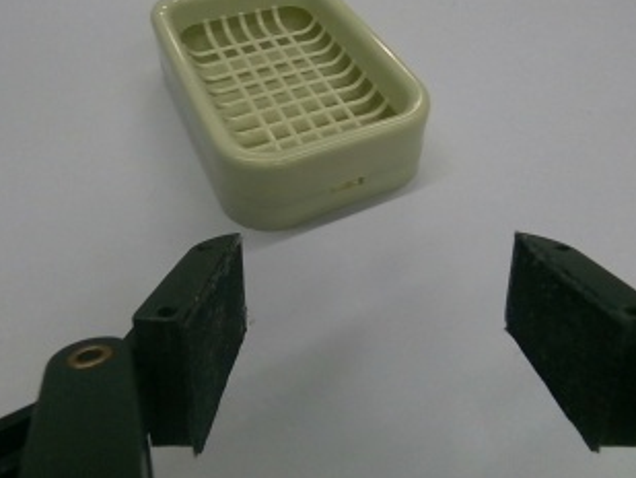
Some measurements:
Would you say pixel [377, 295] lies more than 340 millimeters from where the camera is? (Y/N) N
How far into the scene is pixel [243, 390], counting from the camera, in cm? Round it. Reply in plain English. Pixel [243, 390] has a depth from the camera of 13 centimeters.
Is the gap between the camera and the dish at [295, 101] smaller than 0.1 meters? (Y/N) N
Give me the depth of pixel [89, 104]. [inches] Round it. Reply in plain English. The distance between the lens and pixel [89, 104] is 8 inches.
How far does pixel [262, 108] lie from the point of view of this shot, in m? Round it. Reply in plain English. From where the picture was taken, pixel [262, 108] is about 0.19 meters away.
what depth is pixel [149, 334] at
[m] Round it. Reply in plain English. Pixel [149, 334] is at a depth of 0.07 meters.
